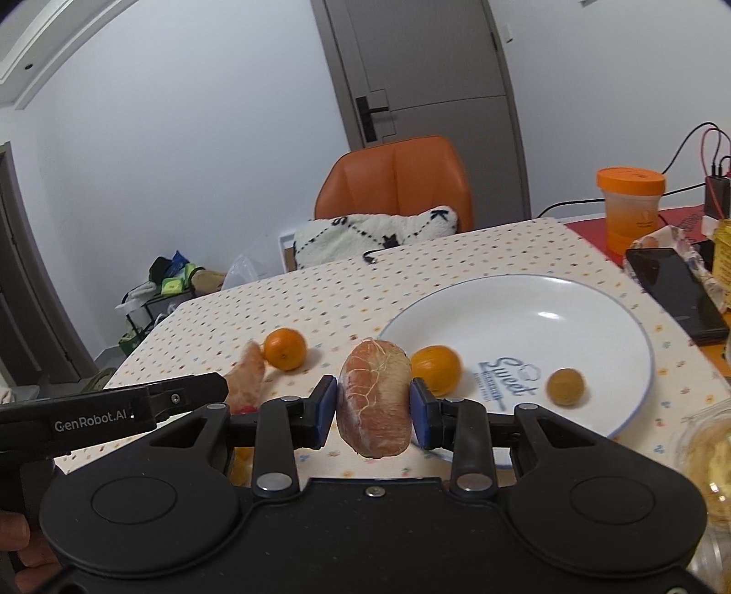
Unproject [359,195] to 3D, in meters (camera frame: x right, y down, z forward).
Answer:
(-0.048, -0.323, 0.996)

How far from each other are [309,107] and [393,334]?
161.7 cm

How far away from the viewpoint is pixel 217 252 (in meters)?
1.845

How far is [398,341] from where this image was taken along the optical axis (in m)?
0.277

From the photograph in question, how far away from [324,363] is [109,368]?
109.52 inches

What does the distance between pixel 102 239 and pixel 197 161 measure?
0.964 meters

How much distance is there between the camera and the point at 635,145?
0.716 metres

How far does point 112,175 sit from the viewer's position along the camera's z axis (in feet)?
5.159

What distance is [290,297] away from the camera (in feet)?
1.608

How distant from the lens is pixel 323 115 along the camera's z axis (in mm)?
1520

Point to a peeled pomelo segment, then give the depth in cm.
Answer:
(373,396), 12.3 cm

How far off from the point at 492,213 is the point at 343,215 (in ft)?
3.514

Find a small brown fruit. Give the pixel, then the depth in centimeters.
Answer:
[565,386], 19.3 centimeters

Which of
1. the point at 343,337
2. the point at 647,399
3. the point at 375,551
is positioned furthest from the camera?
the point at 343,337

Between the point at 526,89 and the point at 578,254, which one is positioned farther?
the point at 526,89

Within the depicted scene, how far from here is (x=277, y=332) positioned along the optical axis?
32.0 centimetres

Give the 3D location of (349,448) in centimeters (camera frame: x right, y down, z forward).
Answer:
(-1.9, 10.4, 22.9)

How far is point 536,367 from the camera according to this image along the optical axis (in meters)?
0.242

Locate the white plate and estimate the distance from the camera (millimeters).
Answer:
(607, 320), 227 millimeters

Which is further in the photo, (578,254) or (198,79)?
(198,79)
